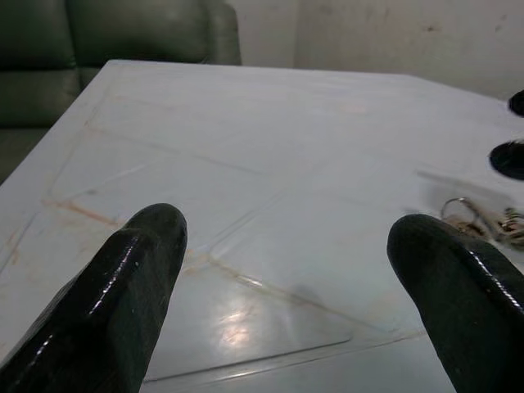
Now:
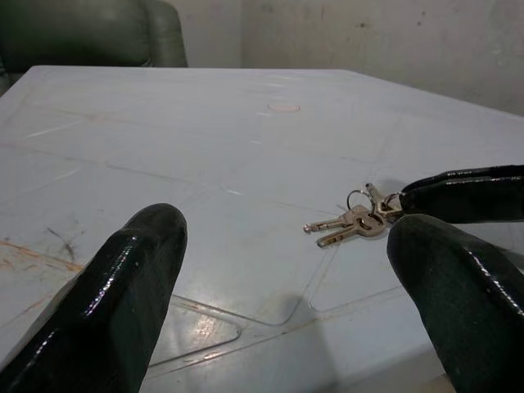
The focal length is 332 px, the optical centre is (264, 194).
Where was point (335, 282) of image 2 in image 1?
hidden
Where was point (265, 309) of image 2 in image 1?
[373, 313]
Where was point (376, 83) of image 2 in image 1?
[443, 90]
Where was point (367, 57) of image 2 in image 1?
[432, 62]
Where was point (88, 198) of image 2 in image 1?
[178, 186]
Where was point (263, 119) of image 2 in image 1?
[334, 120]
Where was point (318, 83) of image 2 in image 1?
[382, 86]
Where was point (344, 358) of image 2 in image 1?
hidden
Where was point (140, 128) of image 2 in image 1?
[215, 122]
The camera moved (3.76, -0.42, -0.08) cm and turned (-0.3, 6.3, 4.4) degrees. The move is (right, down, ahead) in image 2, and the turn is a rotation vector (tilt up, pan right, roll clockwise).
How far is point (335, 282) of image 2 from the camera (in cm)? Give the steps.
In image 1: hidden, so can't triangulate
Depth ≈ 17.9 cm
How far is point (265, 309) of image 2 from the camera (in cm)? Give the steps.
In image 1: (373, 313)
Lens distortion: small
Corrected for the turn = (373, 313) rotated by (0.3, -6.3, -4.4) degrees = (342, 300)
Disparity in x = 342 − 265 = 77 px
Pixels from centre = 342 − 264 = 78 px
Depth = (focal length × move right − pixels from centre × move ahead) ÷ disparity = (332 × 3.76 − 78 × (-0.08)) ÷ 77 = (1248.32 − (-6.24)) ÷ 77 = 1254.56 ÷ 77 = 16.3 cm
